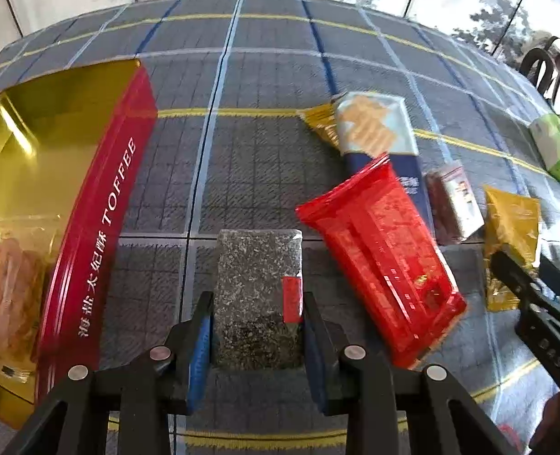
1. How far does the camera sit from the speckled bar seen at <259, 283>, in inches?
The speckled bar seen at <259, 283> sits about 4.2 in away.
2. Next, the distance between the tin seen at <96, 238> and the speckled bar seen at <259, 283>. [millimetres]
Best guess: 88 mm.
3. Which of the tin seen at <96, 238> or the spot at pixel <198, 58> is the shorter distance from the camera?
The tin seen at <96, 238> is in front.
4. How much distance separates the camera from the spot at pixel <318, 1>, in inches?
The spot at pixel <318, 1> sits about 14.3 in away.
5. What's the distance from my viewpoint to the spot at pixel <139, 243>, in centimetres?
It's roughly 14.9 cm from the lens.
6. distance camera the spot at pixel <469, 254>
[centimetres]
The spot at pixel <469, 254> sits about 17.4 cm away.
